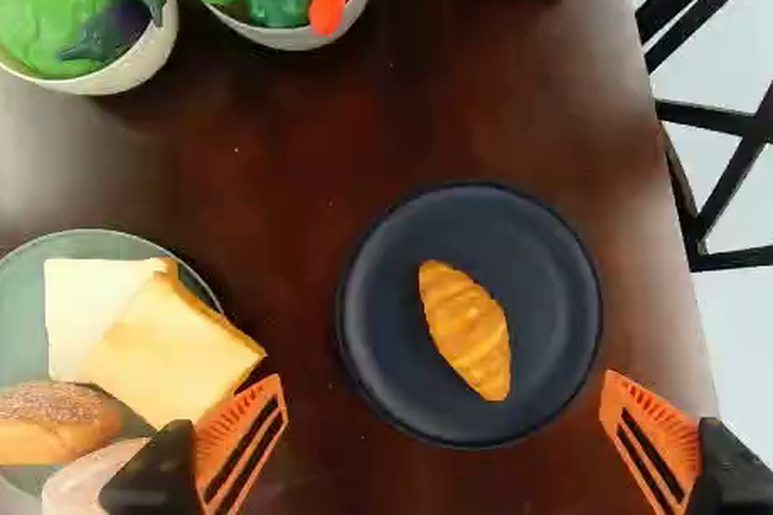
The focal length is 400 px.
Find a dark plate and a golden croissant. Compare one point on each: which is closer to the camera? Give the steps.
Dark plate: pixel (487, 231), depth ≈ 40.0 cm
Golden croissant: pixel (465, 318), depth ≈ 35.8 cm
Comparison: 35.8 < 40.0
Closer: golden croissant
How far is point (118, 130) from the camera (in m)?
0.380
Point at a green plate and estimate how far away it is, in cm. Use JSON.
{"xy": [0, 340], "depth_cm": 36.6}
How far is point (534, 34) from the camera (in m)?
0.405
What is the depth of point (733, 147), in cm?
117.9
